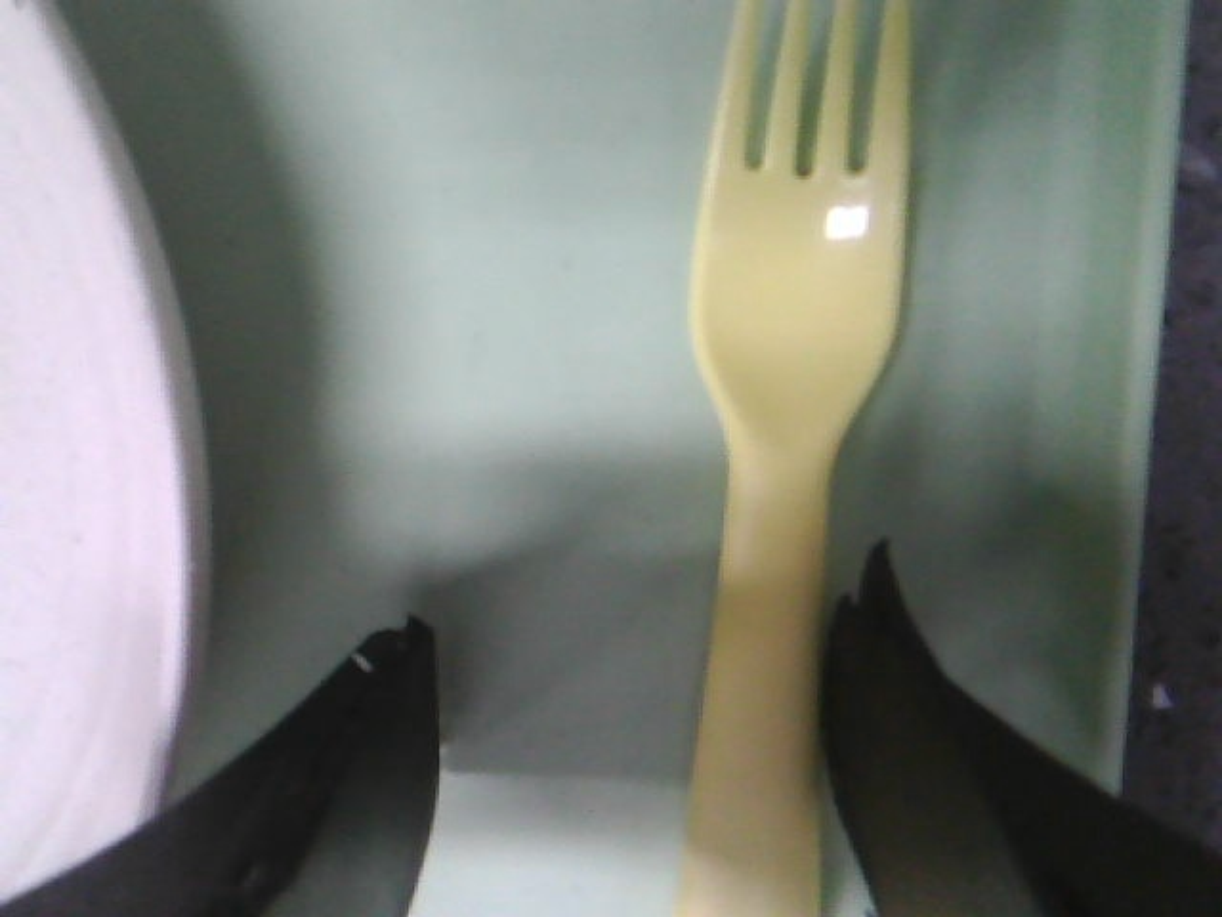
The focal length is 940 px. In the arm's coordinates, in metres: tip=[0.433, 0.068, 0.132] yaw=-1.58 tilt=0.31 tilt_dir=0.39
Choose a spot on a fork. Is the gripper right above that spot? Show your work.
Fork: pixel (799, 234)
Going straight down, the gripper lands at: (639, 661)
Error right in the picture ≈ 0.021 m
Error up in the picture ≈ 0.056 m
Picture right, in the arm's axes = (cos(yaw), sin(yaw)) = (cos(-1.58), sin(-1.58)) = (-0.009, -1.000)
Picture up, in the arm's axes = (-sin(yaw), cos(yaw)) = (1.000, -0.009)
Move = error right * picture right + error up * picture up = 0.021 * (-0.009, -1.000) + 0.056 * (1.000, -0.009) = (0.056, -0.022) m
Goal = tip + move = (0.433, 0.068) + (0.056, -0.022) = (0.489, 0.046) m
Distance to move = sqrt(0.056^2 + (-0.022)^2) = 0.060 m
Lined up (within 0.02 m)? 0.060 >= 0.02, so no
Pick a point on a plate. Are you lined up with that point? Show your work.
Plate: pixel (100, 476)
Going straight down, the gripper lands at: (639, 661)
Error right in the picture ≈ -0.071 m
Error up in the picture ≈ 0.027 m
Picture right, in the arm's axes = (cos(yaw), sin(yaw)) = (cos(-1.58), sin(-1.58)) = (-0.009, -1.000)
Picture up, in the arm's axes = (-sin(yaw), cos(yaw)) = (1.000, -0.009)
Move = error right * picture right + error up * picture up = -0.071 * (-0.009, -1.000) + 0.027 * (1.000, -0.009) = (0.028, 0.071) m
Goal = tip + move = (0.433, 0.068) + (0.028, 0.071) = (0.461, 0.139) m
Distance to move = sqrt(0.028^2 + 0.071^2) = 0.076 m
Lined up (within 0.02 m)? 0.076 >= 0.02, so no
